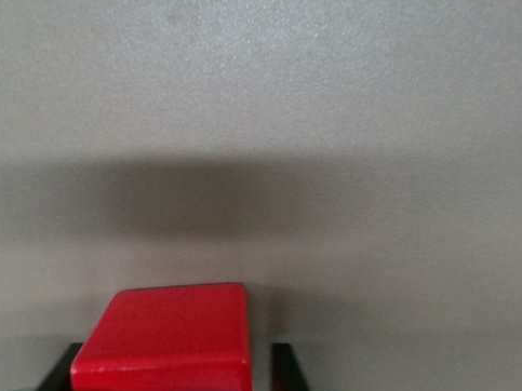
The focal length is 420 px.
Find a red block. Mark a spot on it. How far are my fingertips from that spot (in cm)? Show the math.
Where the fingertips would meet: at (180, 361), depth ≈ 16.4 cm
Red block: at (161, 376), depth ≈ 11.1 cm
Ahead = object depth - fingertip depth = 11.1 - 16.4 = -5.3 cm
Right of the fingertips ≈ -0.2 cm
Down from the fingertips ≈ -1.6 cm
Total distance = √(ahead² + right² + down²) = √((-5.3)² + (-0.2)² + (-1.6)²) = 5.5 cm
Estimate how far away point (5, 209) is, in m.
0.150
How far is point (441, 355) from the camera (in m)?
0.153
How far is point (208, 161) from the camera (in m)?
0.142
